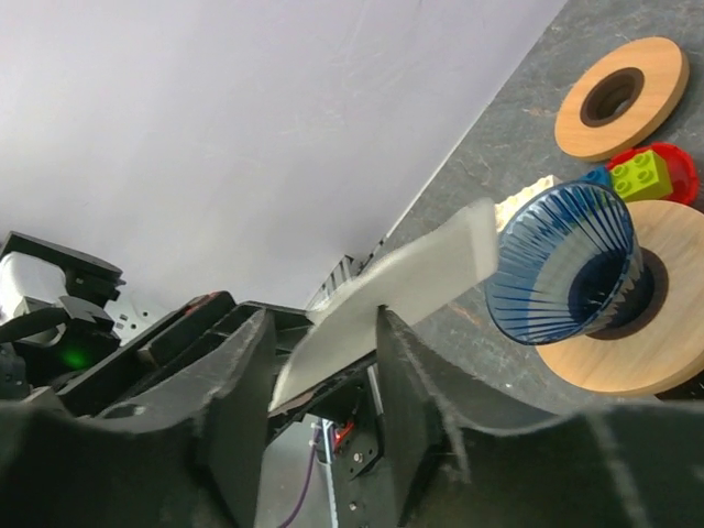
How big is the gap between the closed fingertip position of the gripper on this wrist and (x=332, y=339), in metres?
0.02

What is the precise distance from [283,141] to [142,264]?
1.117 feet

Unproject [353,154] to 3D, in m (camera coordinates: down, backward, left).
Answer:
(-0.178, -0.777, -0.002)

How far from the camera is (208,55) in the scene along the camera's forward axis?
66.2cm

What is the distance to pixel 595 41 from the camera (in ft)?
1.78

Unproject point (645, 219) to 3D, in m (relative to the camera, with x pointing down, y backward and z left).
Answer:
(-0.026, -0.288, -0.173)

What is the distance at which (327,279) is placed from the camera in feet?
2.97

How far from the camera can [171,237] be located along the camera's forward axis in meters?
0.81

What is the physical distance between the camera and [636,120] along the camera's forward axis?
0.42m

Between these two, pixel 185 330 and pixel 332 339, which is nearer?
pixel 332 339

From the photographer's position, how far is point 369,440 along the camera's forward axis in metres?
0.57

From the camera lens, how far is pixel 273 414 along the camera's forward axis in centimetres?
17.6

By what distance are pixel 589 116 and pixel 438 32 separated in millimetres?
311

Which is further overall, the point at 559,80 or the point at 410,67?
the point at 410,67

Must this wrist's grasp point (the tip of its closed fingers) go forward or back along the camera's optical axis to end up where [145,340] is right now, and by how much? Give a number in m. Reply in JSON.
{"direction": "forward", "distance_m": 0.051}

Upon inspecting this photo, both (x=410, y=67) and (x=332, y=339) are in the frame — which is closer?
(x=332, y=339)

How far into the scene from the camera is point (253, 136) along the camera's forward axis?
2.414 ft

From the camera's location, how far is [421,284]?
6.29 inches

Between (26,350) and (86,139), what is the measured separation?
0.55m

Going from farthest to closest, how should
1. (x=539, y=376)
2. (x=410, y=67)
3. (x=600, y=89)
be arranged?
(x=410, y=67)
(x=600, y=89)
(x=539, y=376)

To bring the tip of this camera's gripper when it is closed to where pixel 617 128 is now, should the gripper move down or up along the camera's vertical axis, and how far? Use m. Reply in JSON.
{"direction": "up", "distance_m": 0.138}

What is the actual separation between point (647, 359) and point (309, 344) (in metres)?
0.19

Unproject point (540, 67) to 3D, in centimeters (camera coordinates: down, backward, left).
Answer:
(-24.9, -61.3, -23.9)

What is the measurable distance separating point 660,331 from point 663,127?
252mm

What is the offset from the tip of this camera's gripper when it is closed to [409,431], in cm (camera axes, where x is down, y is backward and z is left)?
(1.4, 6.1, -1.9)

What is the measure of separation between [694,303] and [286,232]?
2.179ft

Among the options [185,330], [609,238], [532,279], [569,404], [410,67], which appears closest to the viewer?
[185,330]
